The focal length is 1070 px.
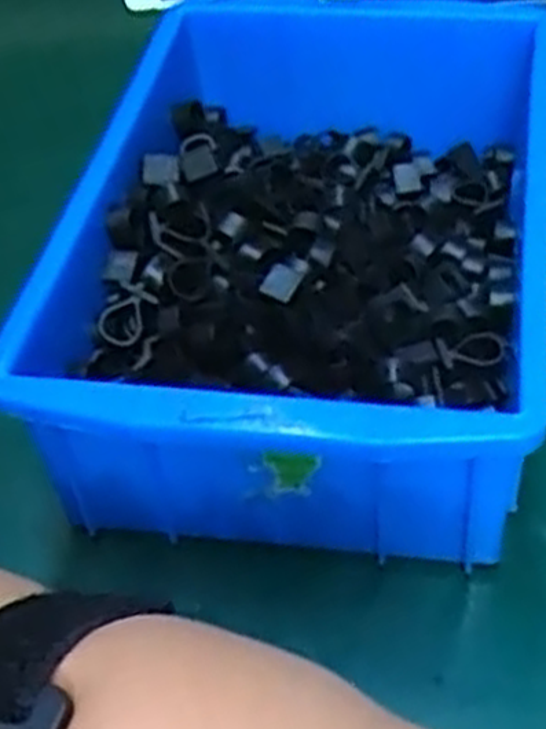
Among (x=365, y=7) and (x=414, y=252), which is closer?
(x=414, y=252)

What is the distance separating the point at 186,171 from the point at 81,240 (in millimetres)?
50

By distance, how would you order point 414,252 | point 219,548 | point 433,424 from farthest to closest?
point 414,252
point 219,548
point 433,424

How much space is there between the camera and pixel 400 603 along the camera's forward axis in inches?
11.06

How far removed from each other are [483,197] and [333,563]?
0.135m

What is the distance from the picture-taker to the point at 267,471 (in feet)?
0.874

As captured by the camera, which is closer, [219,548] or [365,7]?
[219,548]

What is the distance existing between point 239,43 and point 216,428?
0.204 m

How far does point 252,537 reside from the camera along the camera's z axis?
294 millimetres

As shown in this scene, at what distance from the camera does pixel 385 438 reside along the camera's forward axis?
23.6cm

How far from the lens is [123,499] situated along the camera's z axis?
0.929ft

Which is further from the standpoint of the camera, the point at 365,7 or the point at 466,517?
the point at 365,7

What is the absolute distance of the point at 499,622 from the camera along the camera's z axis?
0.272m

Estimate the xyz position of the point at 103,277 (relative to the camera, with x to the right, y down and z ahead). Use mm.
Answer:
(-49, -25, 316)

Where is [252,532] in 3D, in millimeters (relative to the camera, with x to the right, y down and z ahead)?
(-6, 46, 293)

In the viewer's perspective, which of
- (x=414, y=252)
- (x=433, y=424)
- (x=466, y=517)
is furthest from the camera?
(x=414, y=252)

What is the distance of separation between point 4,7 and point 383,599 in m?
0.432

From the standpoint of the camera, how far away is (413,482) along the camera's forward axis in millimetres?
258

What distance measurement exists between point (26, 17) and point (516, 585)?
449 mm

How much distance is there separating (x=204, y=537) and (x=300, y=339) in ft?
0.199

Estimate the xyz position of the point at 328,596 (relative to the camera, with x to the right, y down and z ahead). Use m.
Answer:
(0.015, 0.063, 0.290)

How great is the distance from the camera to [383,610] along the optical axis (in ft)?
0.921

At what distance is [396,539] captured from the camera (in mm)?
281
